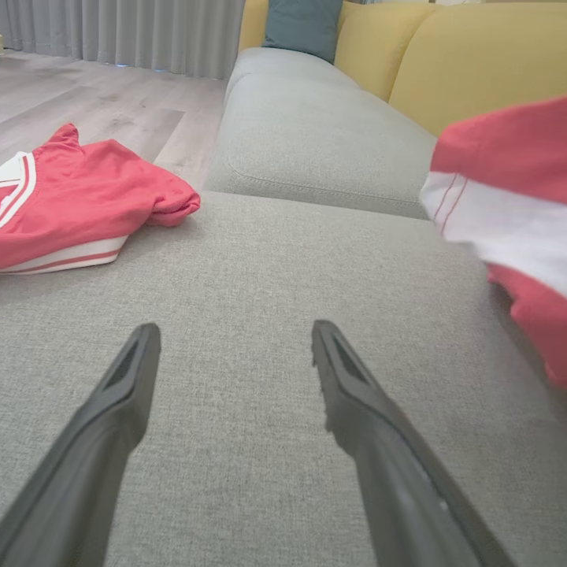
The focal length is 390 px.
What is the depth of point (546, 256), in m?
0.149
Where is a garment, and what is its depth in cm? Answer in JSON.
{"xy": [57, 207], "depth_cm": 28.9}
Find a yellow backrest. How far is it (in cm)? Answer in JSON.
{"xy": [498, 56], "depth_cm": 85.6}
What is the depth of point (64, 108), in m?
1.998
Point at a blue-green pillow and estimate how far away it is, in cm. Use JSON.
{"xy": [302, 20], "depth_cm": 230.0}
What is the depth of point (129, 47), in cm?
326.3
